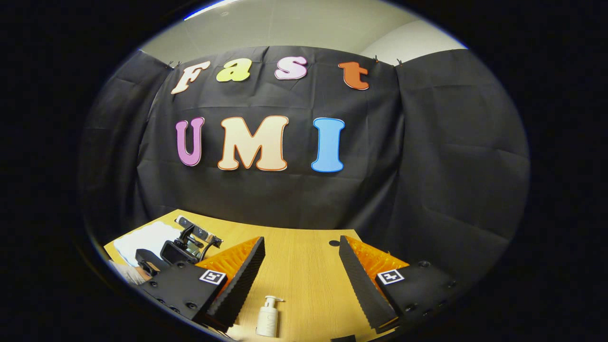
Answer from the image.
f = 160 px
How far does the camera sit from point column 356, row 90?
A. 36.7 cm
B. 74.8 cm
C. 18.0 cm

B.

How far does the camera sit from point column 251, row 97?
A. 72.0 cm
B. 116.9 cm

A.

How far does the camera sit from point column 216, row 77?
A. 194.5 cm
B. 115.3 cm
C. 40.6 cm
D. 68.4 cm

D.

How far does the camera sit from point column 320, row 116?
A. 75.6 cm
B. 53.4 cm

A.

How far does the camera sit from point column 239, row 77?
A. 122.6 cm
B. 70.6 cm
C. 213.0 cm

B.

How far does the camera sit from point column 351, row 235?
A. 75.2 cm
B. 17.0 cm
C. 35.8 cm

A.

